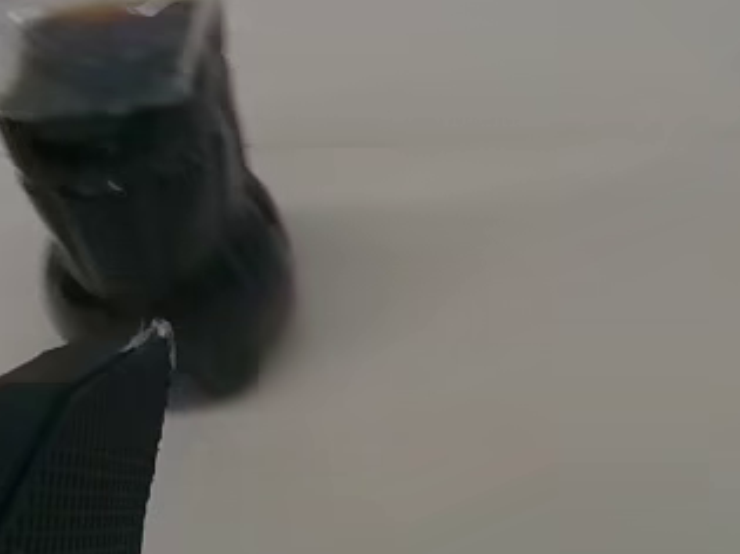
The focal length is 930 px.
* **the dark drink at (130,191) camera depth (m):** 0.194
* **closer one (pixel (177,120), pixel (102,442)):** pixel (102,442)
* **range pixel (177,120) to the dark drink at (130,191) (m):** 0.018
* **larger camera distance pixel (99,245) or pixel (280,362):** pixel (280,362)
